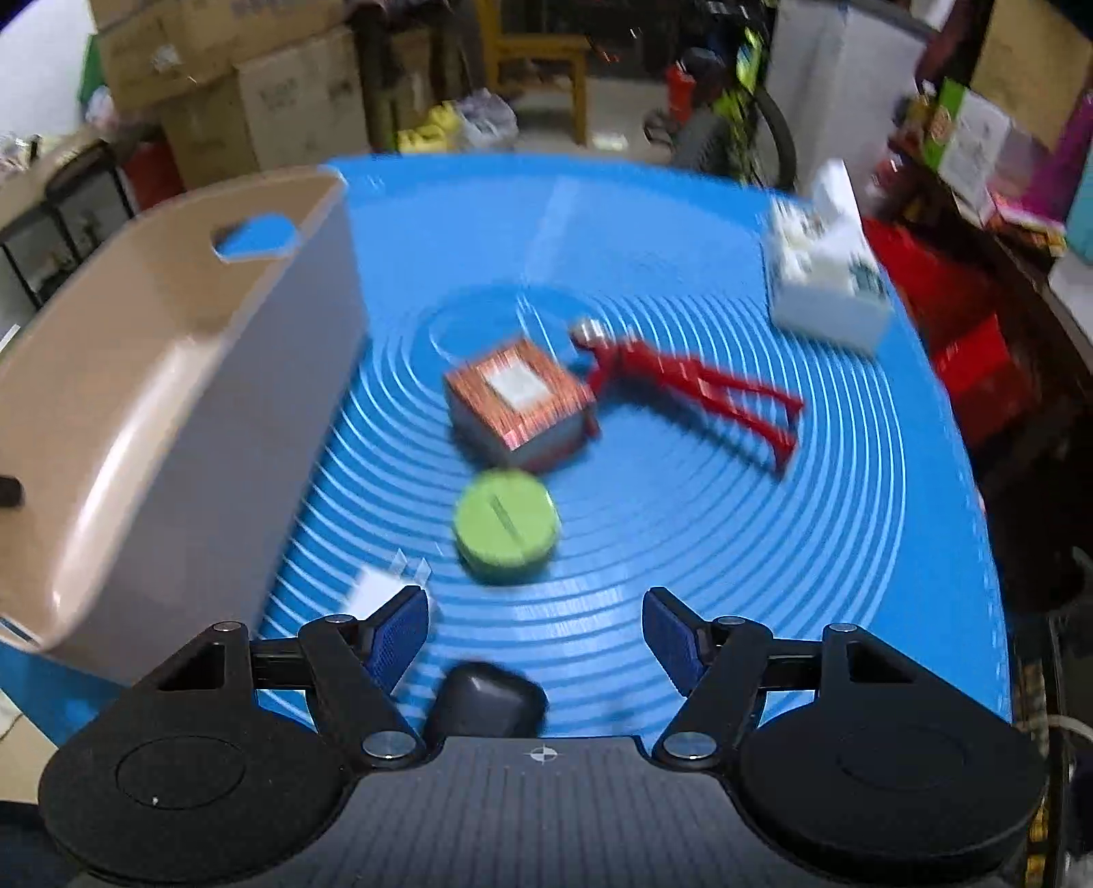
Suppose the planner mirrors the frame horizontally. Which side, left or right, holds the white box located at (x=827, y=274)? left
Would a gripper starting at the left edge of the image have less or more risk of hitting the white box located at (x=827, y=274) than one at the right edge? less
